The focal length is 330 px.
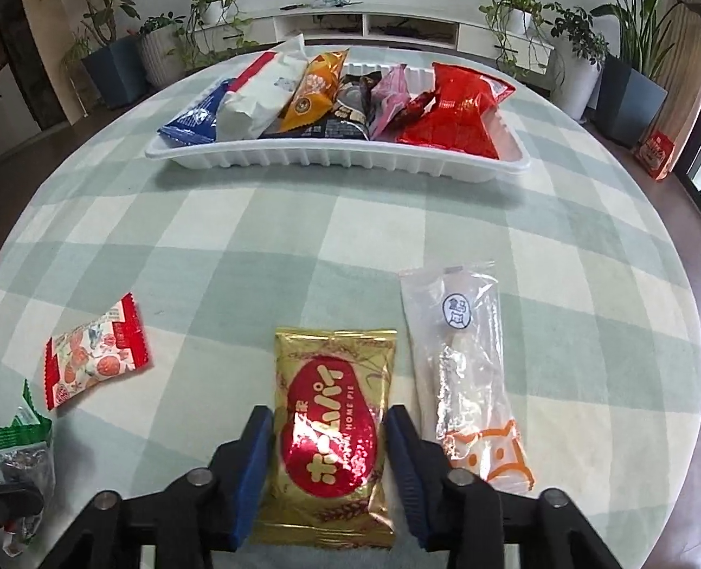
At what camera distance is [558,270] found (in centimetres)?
16.5

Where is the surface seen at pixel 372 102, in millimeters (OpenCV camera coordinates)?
(18, -141, 228)

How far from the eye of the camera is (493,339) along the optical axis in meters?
0.139

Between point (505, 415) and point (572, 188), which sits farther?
point (572, 188)

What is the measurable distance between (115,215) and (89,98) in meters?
2.901

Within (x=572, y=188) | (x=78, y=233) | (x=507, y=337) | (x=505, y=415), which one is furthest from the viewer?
(x=572, y=188)

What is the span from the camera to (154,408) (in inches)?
4.67

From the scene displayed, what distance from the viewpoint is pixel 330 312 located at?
0.484 ft

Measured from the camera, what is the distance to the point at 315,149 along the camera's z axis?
19.4 centimetres

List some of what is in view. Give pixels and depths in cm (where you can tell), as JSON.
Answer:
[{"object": "clear packet", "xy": [463, 367]}, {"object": "white tray", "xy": [327, 156], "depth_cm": 20.1}, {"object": "green packet", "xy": [18, 443]}]

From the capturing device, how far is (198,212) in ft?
0.634

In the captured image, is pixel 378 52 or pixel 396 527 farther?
pixel 378 52

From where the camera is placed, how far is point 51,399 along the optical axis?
0.107 meters

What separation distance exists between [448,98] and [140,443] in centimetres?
28.1

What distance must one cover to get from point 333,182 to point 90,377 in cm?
17.6

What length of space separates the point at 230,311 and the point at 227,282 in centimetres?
1.8

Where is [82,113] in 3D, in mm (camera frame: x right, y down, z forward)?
(-2132, -1536, 1796)

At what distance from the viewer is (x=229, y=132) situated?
0.669 feet
